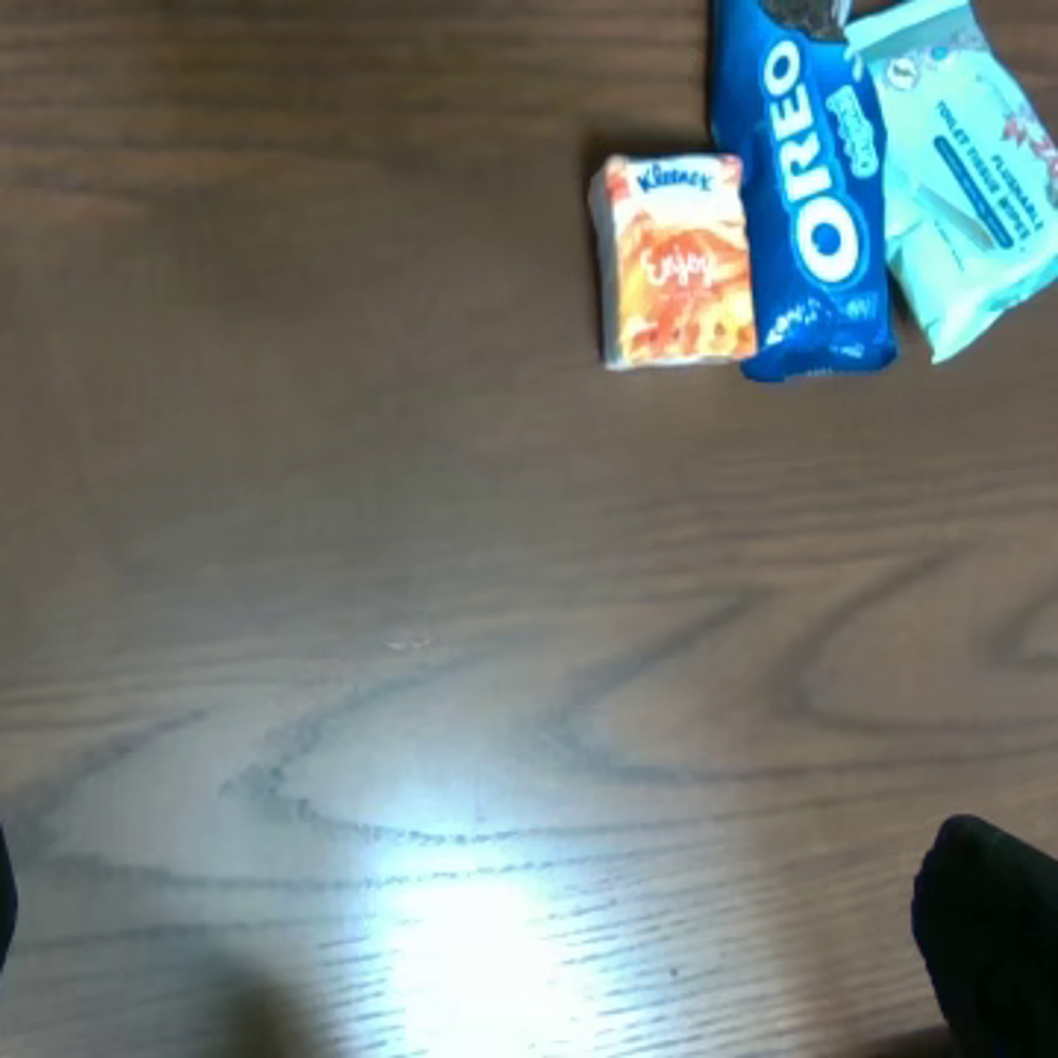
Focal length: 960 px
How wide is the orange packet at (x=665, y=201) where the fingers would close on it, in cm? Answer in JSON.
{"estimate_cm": 5.4}

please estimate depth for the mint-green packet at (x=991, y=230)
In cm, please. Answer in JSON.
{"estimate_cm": 34.8}

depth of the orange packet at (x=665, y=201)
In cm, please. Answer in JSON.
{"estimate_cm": 33.6}

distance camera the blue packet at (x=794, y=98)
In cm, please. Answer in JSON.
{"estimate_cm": 34.1}

